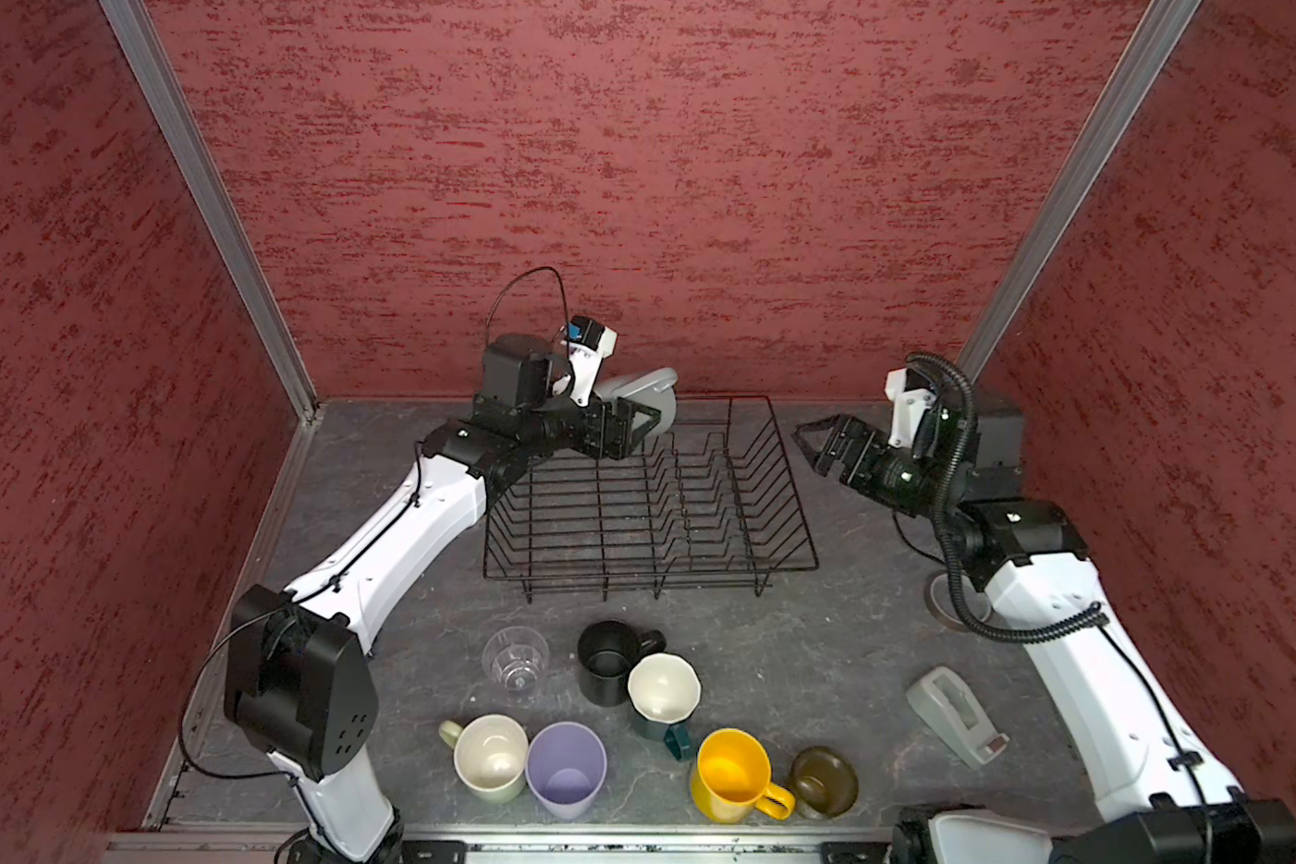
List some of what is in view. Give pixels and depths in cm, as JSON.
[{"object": "clear glass cup", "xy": [516, 661], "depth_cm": 91.5}]
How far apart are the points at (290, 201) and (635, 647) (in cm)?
79.7
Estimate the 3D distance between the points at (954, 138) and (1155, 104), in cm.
22.0
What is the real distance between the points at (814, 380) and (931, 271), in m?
0.264
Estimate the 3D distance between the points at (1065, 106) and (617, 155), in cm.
59.0
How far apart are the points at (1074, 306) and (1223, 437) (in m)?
0.308
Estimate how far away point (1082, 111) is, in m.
0.882
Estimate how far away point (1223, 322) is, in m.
0.730
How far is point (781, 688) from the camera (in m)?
0.907
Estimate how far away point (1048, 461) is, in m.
1.010
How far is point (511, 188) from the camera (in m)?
0.950
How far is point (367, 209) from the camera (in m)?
0.972
